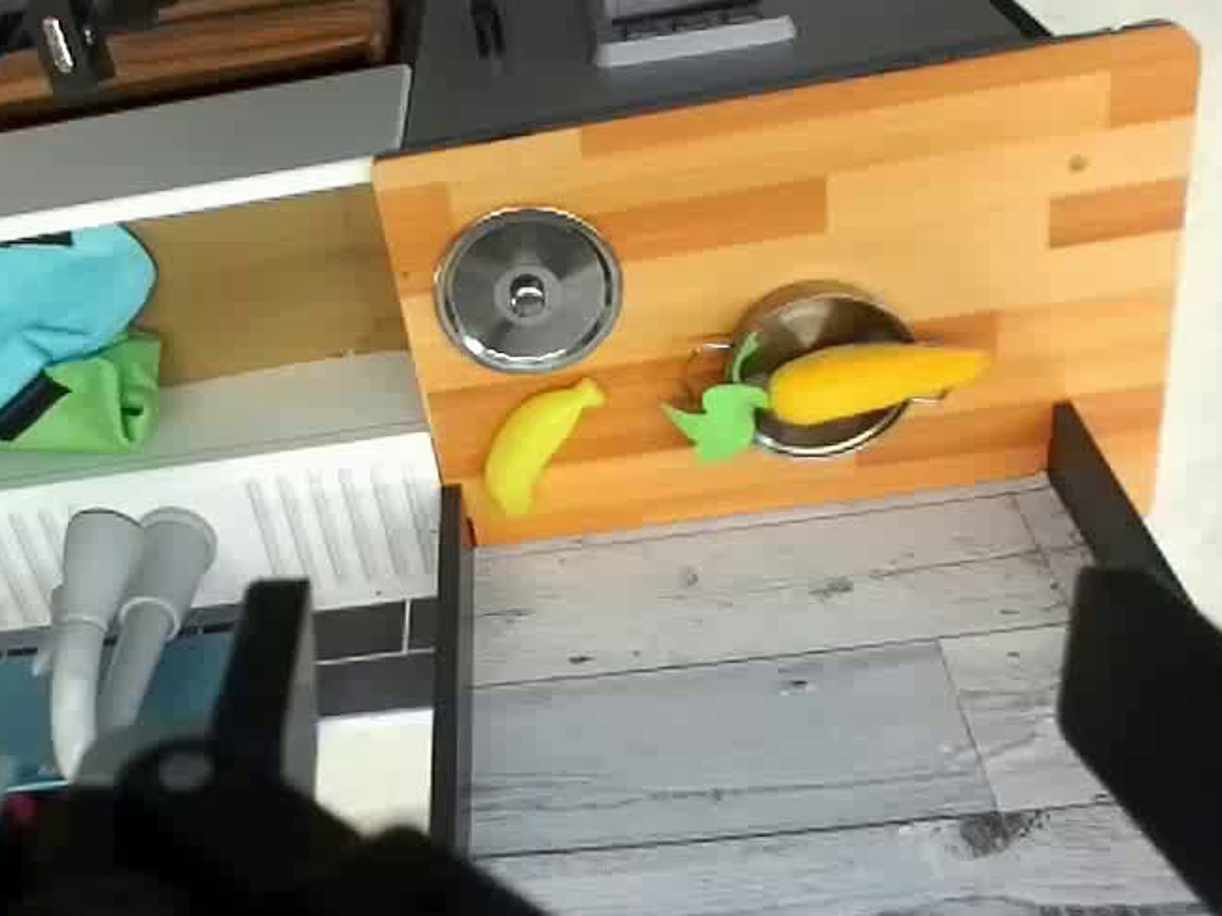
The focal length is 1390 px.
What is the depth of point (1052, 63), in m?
0.65
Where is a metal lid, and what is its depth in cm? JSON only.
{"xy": [531, 272], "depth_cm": 71.1}
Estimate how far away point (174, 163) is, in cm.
75.7
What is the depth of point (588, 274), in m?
0.71
